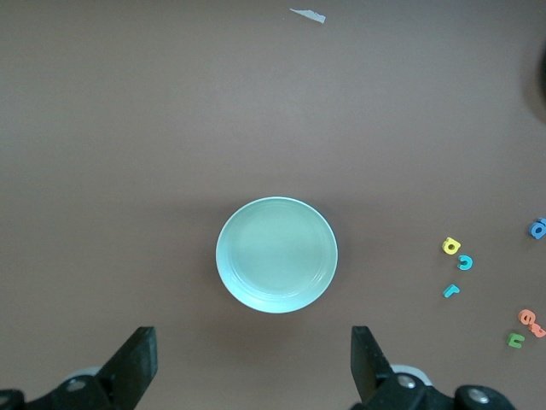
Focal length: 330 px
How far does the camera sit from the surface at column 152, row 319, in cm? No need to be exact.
Around 58 centimetres.
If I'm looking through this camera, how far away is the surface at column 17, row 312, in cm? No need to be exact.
Around 58 centimetres.
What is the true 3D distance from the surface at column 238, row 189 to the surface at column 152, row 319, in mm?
Around 279 millimetres.
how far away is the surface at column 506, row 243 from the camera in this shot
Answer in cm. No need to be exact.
Around 56 centimetres.
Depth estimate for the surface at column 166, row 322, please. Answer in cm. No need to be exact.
Around 58 centimetres.
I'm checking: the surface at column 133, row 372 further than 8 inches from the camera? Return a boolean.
False
